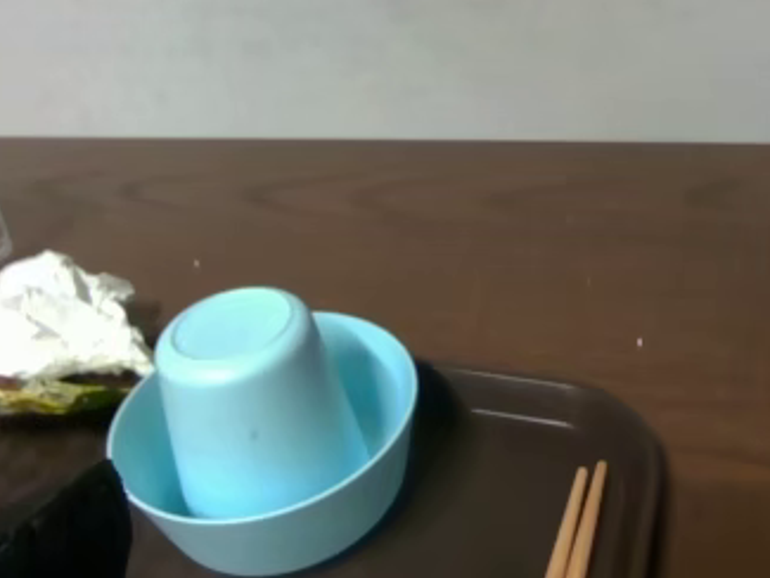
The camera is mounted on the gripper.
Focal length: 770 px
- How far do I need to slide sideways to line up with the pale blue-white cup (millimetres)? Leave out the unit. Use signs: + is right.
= -76
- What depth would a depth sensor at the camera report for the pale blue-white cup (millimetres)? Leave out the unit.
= 267
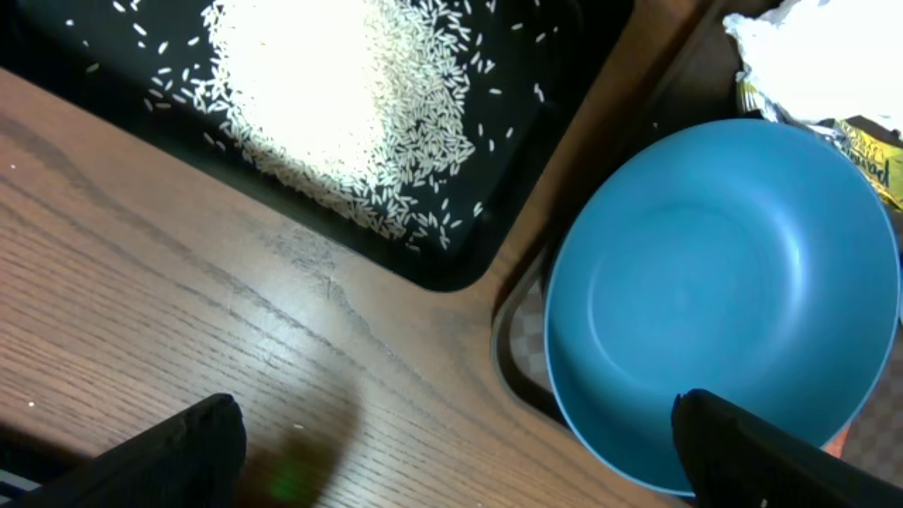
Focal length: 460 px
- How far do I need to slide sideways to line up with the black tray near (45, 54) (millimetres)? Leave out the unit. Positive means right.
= -199
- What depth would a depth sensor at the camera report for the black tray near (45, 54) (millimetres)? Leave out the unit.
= 222
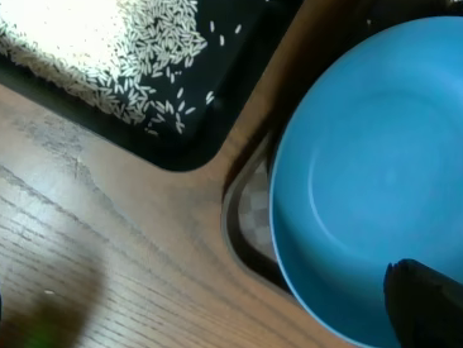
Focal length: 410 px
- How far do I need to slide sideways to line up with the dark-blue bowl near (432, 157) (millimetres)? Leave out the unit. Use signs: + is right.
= +169
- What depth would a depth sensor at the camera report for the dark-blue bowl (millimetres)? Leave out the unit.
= 284
